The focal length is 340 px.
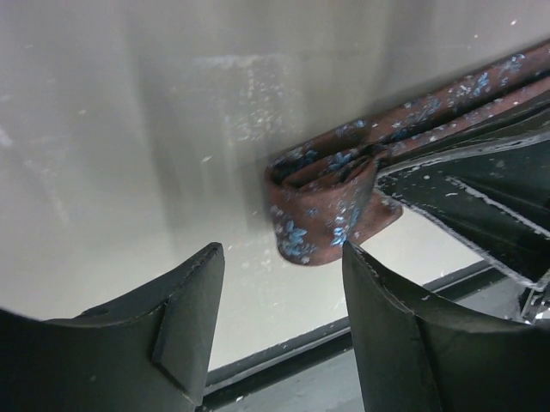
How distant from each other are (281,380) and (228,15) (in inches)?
9.54

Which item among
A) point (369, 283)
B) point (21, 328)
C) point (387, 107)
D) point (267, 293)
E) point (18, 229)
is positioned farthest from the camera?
point (267, 293)

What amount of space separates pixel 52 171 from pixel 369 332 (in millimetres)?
128

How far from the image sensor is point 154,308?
0.254ft

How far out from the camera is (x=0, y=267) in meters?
0.14

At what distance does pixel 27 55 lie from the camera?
0.11 meters

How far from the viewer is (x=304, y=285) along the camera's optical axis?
219mm

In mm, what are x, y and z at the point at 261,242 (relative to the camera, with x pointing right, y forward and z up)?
(-10, 187, -20)

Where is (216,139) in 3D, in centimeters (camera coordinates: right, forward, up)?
(-2.8, 15.0, 3.0)

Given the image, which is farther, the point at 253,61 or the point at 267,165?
the point at 267,165

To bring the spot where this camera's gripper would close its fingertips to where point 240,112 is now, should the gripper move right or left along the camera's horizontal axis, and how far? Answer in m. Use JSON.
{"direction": "left", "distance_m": 0.018}

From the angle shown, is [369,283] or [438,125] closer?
[369,283]

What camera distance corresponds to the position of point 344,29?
0.15 m

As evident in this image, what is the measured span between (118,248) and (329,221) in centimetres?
9.7

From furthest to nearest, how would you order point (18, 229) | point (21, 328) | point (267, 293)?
point (267, 293) > point (18, 229) > point (21, 328)

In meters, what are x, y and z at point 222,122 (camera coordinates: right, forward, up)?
(-0.025, 0.148, 0.037)

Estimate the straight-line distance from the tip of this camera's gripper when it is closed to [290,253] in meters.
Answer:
0.02

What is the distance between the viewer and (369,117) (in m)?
0.18

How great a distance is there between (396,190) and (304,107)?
5.9 centimetres

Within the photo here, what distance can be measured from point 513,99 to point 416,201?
0.12 m

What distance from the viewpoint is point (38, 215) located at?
5.21 inches

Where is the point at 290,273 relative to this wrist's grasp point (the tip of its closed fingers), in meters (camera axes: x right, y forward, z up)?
(0.006, 0.059, -0.022)

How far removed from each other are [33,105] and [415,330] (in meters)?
0.14

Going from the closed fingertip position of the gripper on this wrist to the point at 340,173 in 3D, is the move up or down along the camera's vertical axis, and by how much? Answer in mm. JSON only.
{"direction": "up", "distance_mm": 35}

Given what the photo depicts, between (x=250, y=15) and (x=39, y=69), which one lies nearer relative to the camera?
(x=39, y=69)

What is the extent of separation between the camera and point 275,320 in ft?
0.73

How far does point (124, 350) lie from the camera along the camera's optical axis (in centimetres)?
5.8
